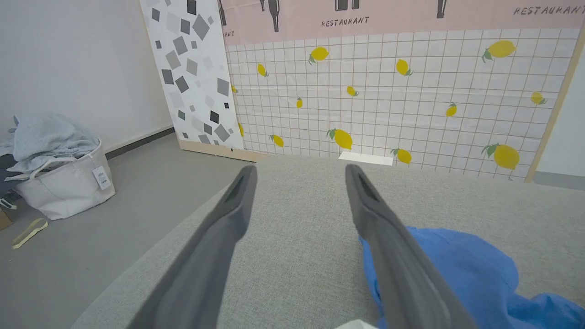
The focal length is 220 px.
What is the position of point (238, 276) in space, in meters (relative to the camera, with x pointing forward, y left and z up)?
(0.254, 0.061, -0.137)

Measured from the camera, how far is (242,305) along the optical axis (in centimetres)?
22.6

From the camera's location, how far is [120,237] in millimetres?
859

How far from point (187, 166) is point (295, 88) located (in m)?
0.823

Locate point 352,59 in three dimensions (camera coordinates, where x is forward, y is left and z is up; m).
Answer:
(0.852, -0.235, 0.377)

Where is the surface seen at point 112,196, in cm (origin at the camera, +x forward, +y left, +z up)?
(111.4, 91.3, -20.1)

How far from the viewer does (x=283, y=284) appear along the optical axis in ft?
0.781

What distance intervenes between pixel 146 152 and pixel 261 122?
39.79 inches

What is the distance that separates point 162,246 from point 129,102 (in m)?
1.612

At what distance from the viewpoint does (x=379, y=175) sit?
16.49 inches

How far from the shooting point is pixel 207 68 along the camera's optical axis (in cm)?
113.1

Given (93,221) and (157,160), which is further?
(157,160)

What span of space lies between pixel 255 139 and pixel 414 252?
3.898ft

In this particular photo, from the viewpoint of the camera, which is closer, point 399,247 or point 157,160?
point 399,247

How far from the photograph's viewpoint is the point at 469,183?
374 mm

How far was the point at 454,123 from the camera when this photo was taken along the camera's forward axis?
31.51 inches

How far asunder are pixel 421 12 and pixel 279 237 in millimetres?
834

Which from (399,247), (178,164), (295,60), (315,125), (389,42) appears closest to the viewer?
(399,247)

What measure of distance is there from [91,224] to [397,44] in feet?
4.691

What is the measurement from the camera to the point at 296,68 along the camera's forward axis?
3.146ft

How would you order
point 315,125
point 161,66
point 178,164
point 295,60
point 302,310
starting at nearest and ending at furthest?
1. point 302,310
2. point 295,60
3. point 315,125
4. point 161,66
5. point 178,164

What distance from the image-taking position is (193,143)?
1445 mm

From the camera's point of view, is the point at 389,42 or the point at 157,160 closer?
the point at 389,42
